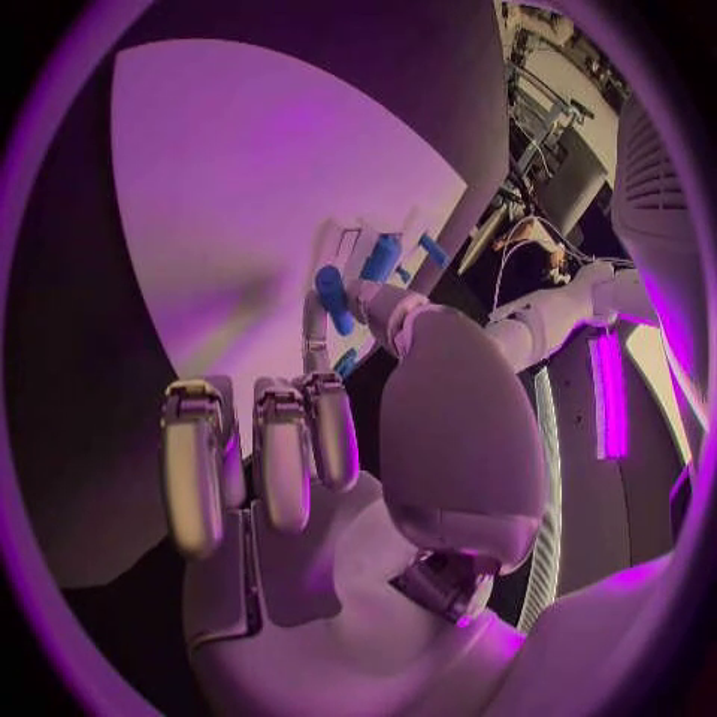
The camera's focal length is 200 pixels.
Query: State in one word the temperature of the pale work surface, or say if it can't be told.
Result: Unknown
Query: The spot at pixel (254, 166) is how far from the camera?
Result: 2.6 inches
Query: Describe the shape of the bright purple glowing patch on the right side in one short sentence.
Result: It is a narrow, upright strip that is roughly rectangular.
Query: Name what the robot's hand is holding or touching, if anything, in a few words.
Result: A blue cylindrical peg
